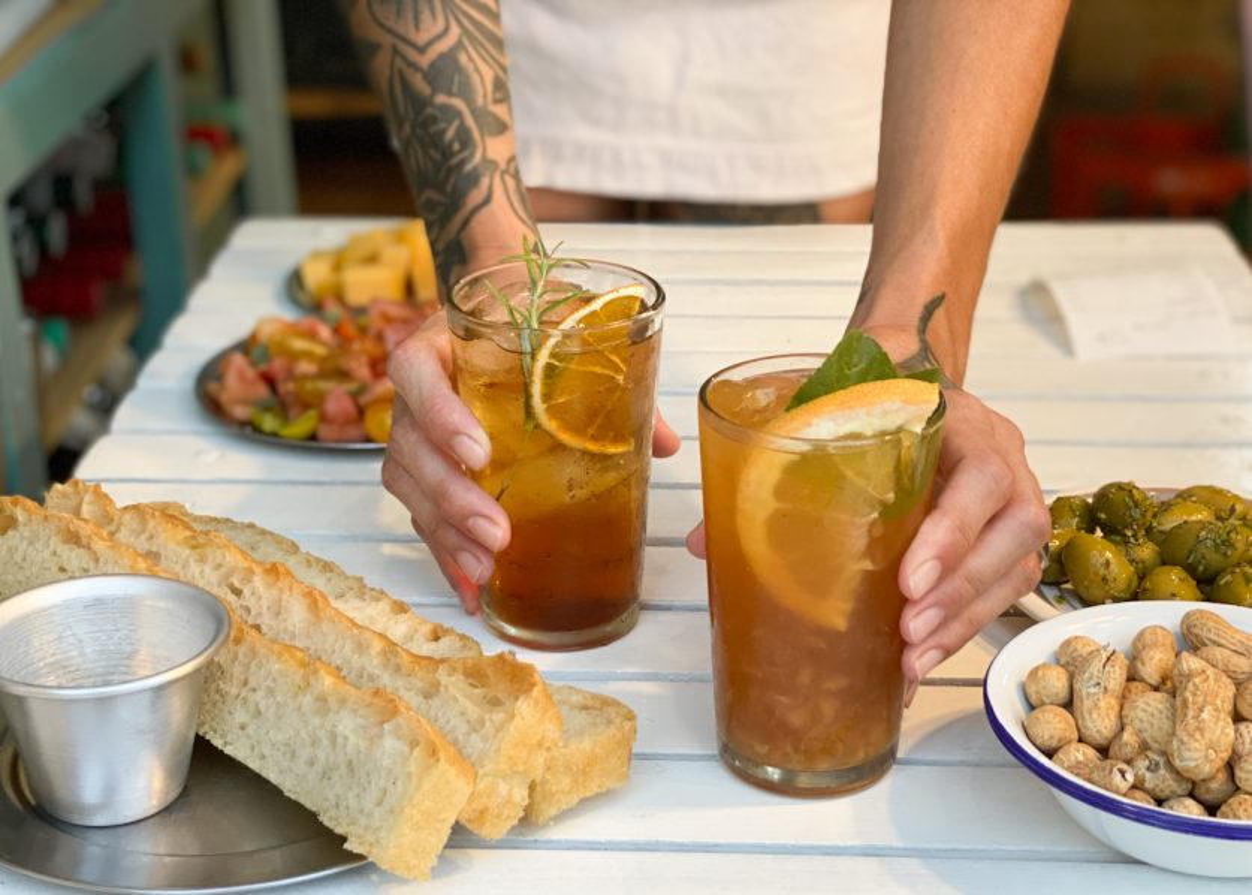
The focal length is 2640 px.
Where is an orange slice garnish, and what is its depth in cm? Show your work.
Position in the image: (832, 493)
Edges: (775, 597), (892, 379)
Size in the image = sqrt((892 - 775)**2 + (597 - 379)**2) = 247 px
Real size ~ 8.3 cm
Distance = focal length * real size / size in the image = 2640 * 8.3 / 247 = 88.7 cm
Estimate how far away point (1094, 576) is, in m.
1.023
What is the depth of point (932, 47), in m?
1.248
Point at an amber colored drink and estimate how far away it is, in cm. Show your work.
Position in the image: (805, 582)
Edges: (793, 358), (817, 792)
Size in the image = sqrt((817 - 793)**2 + (792 - 358)**2) = 435 px
Real size ~ 15.0 cm
Distance = focal length * real size / size in the image = 2640 * 15.0 / 435 = 91.0 cm
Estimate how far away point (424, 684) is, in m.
0.935
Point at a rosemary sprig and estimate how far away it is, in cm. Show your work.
Position in the image: (536, 303)
Edges: (527, 430), (542, 237)
Size in the image = sqrt((542 - 527)**2 + (430 - 237)**2) = 194 px
Real size ~ 7.4 cm
Distance = focal length * real size / size in the image = 2640 * 7.4 / 194 = 100.7 cm
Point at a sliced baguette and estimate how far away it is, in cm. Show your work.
Position in the image: (365, 657)
Edges: (69, 482), (540, 761)
Size in the image = sqrt((540 - 69)**2 + (761 - 482)**2) = 547 px
Real size ~ 19.6 cm
Distance = focal length * real size / size in the image = 2640 * 19.6 / 547 = 94.6 cm
